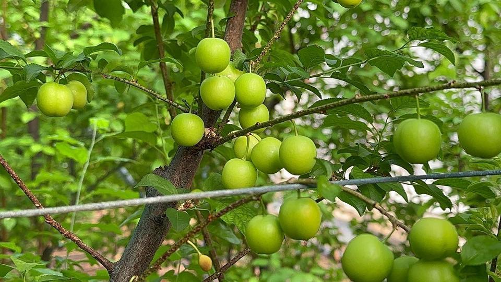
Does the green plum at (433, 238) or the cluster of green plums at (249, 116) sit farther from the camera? the cluster of green plums
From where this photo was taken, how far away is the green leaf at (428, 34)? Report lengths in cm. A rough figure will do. 64 cm
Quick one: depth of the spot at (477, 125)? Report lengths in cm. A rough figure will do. 51 cm
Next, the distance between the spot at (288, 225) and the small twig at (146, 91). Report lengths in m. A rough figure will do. 0.23 m
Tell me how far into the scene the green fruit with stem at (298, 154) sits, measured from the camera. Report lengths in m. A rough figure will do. 0.56 m
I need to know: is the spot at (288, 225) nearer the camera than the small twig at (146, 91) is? yes
